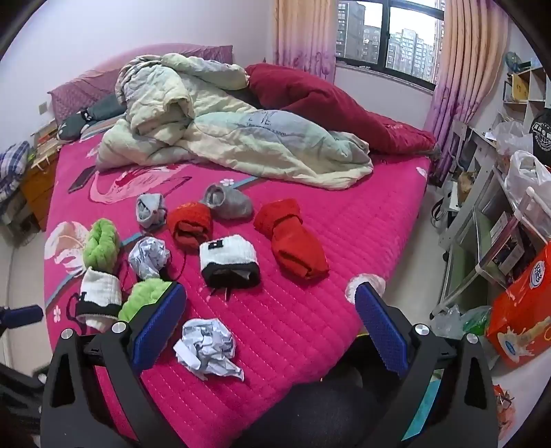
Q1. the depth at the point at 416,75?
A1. Around 119.5 cm.

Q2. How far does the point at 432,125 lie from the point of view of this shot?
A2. Around 121.6 cm.

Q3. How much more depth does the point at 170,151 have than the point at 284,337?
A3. Around 29.2 cm.

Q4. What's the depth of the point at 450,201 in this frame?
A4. Around 88.2 cm.

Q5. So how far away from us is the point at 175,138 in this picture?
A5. Around 49.8 cm.

